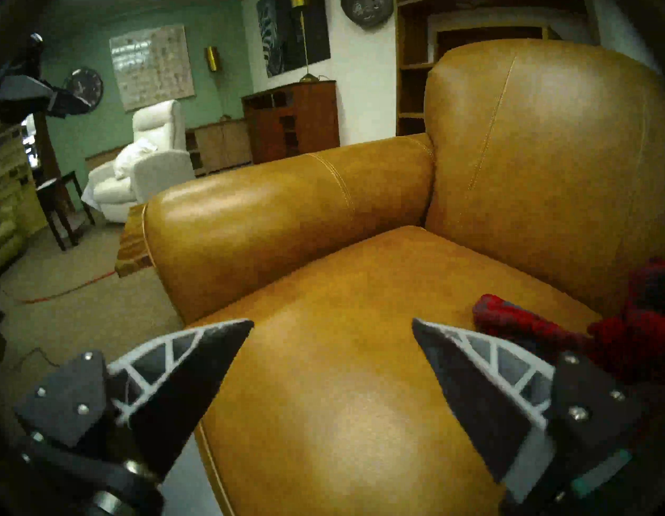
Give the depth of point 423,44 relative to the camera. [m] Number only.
1.45
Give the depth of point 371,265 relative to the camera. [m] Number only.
0.43
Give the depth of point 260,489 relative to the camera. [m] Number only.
0.20
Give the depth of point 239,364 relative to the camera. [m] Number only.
0.31
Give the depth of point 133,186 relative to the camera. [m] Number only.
1.89
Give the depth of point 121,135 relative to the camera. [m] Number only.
3.15
